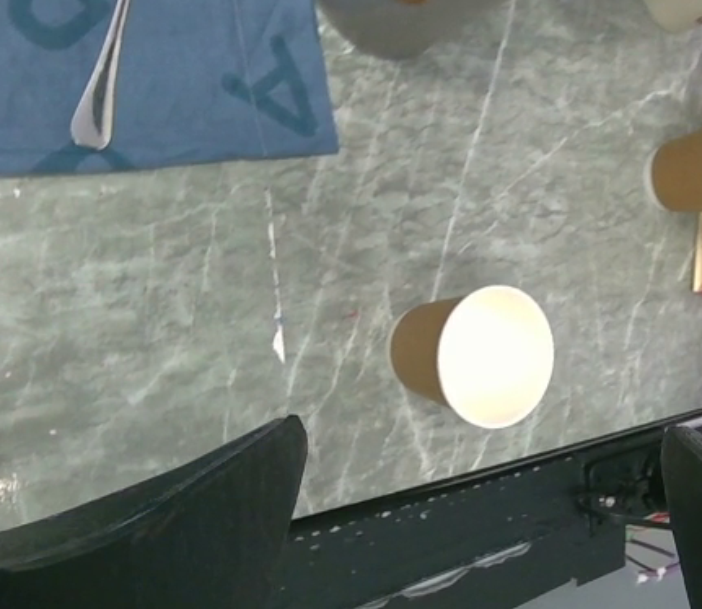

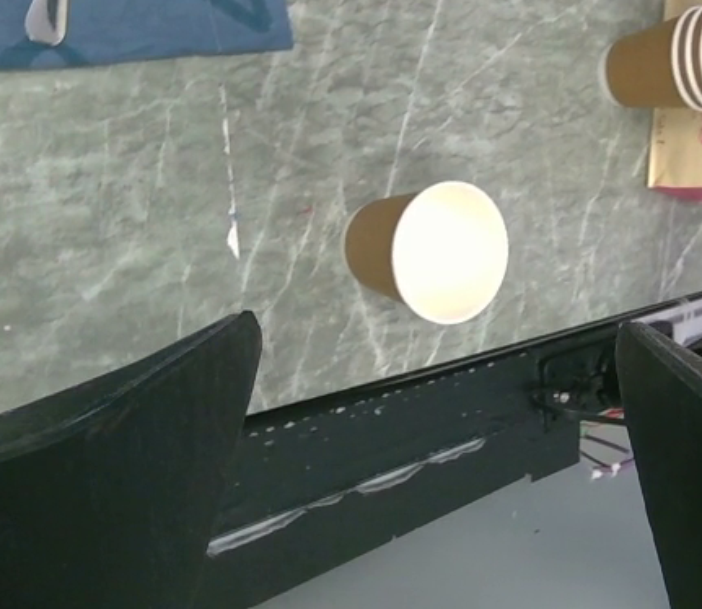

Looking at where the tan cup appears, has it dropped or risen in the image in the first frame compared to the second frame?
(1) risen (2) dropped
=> 2
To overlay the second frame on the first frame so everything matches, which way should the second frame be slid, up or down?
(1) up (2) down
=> 2
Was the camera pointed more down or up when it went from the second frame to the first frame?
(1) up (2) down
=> 1
